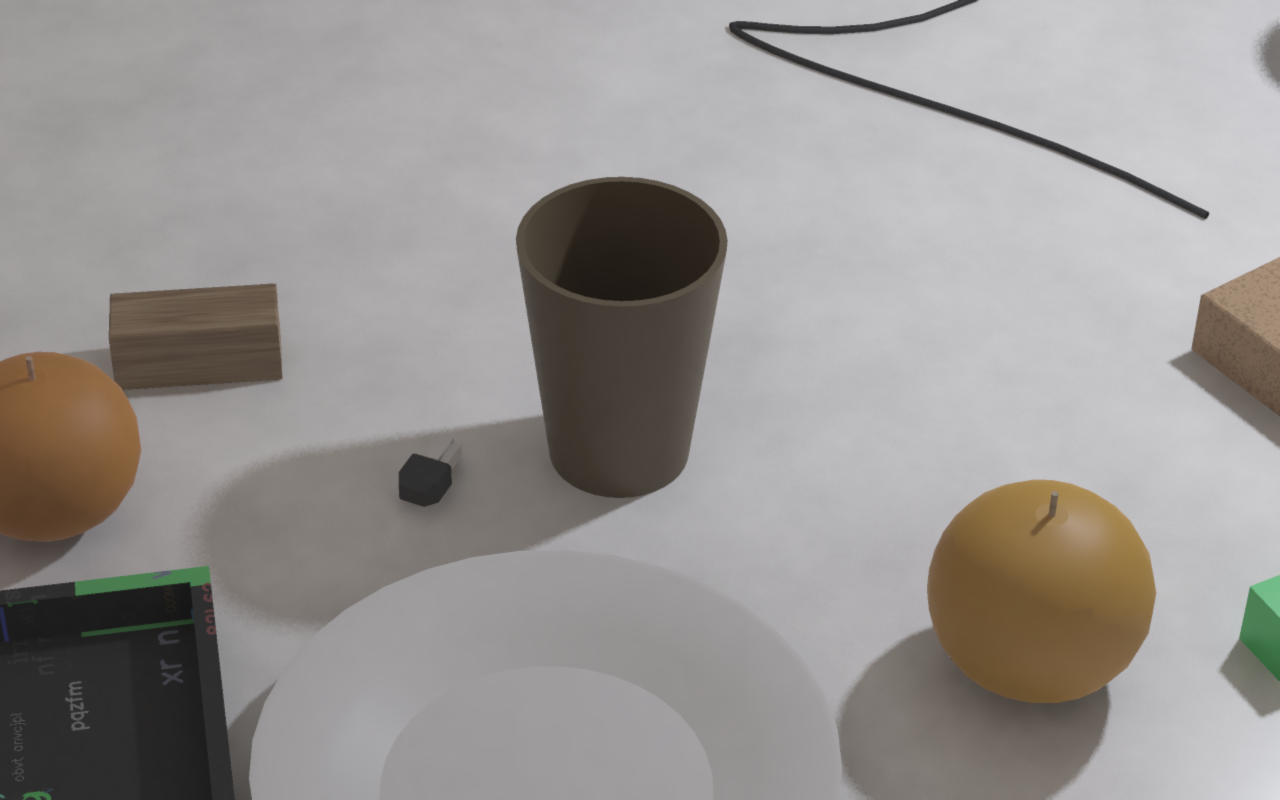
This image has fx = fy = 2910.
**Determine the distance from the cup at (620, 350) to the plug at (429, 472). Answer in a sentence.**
As the crow flies, the cup at (620, 350) to the plug at (429, 472) is 10.4 centimetres.

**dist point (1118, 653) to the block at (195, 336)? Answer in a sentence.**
From point (1118, 653) to the block at (195, 336) it is 39.8 centimetres.

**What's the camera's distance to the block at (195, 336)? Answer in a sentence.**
The block at (195, 336) appears at a camera distance of 118.4 centimetres.

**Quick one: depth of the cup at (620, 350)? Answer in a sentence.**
Along the camera's viewing axis, the cup at (620, 350) is 109.2 centimetres out.

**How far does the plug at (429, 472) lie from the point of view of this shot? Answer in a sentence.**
In camera coordinates, the plug at (429, 472) has a depth of 114.6 centimetres.

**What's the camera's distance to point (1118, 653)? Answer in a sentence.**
The range from the camera to point (1118, 653) is 103.7 centimetres.

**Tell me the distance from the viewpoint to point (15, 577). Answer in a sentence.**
The range from the camera to point (15, 577) is 111.5 centimetres.

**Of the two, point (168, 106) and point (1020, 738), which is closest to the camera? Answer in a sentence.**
Looking at point (168, 106) and point (1020, 738), the camera sits closer to point (1020, 738).

